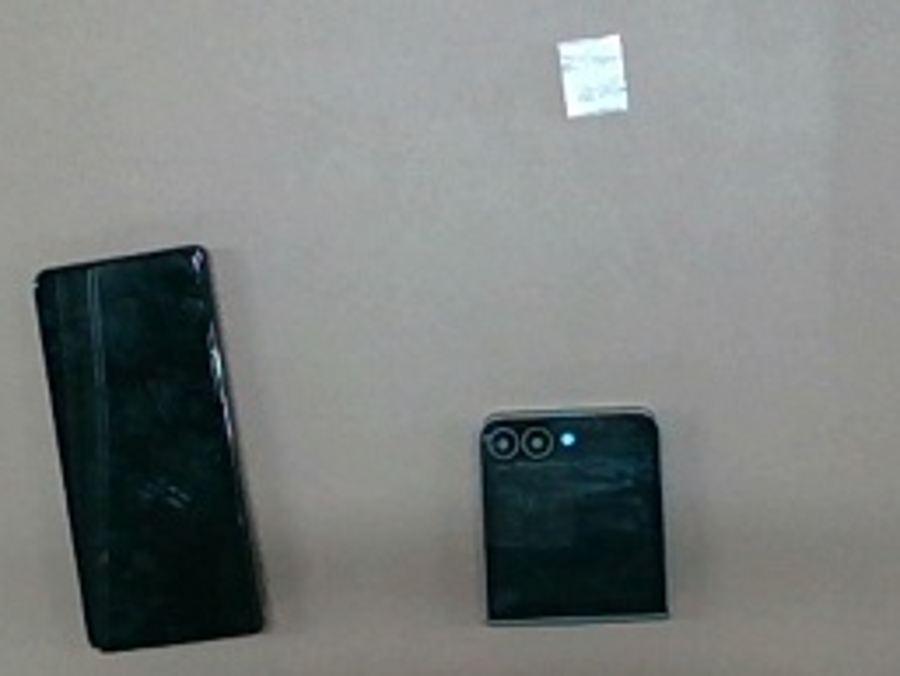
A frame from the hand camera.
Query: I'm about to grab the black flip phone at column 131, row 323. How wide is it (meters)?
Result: About 0.072 meters across.
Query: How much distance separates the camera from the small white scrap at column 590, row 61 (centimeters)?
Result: It's about 53.1 centimeters away.
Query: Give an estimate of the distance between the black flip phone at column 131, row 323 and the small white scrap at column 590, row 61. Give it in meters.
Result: I get 0.209 meters.
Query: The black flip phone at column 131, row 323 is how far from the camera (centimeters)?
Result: Its depth is about 54.1 centimeters.
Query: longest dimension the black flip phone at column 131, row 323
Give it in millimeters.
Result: Probably 155 millimeters.
